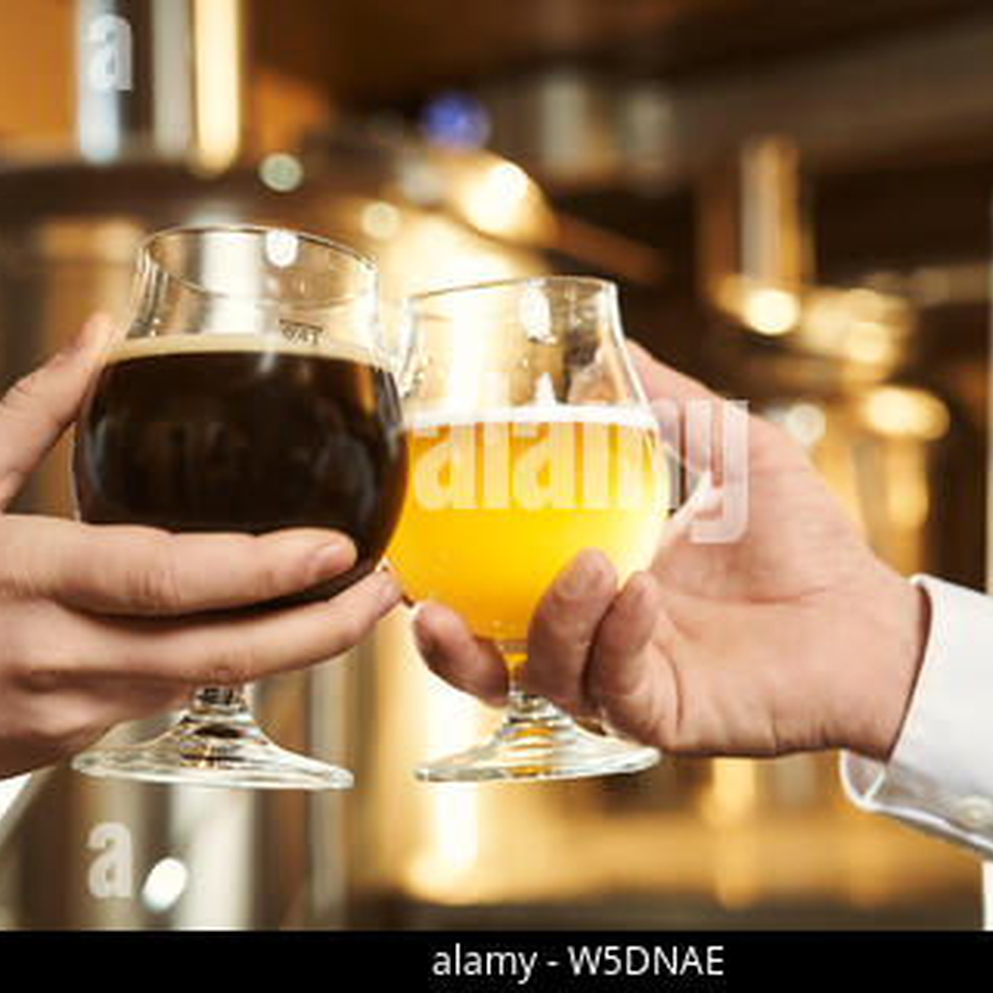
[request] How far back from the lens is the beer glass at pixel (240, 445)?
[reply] Approx. 62.4 centimetres.
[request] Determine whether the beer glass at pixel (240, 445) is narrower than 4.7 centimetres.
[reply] No.
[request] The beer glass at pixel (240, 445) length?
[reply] Approx. 15.3 centimetres.
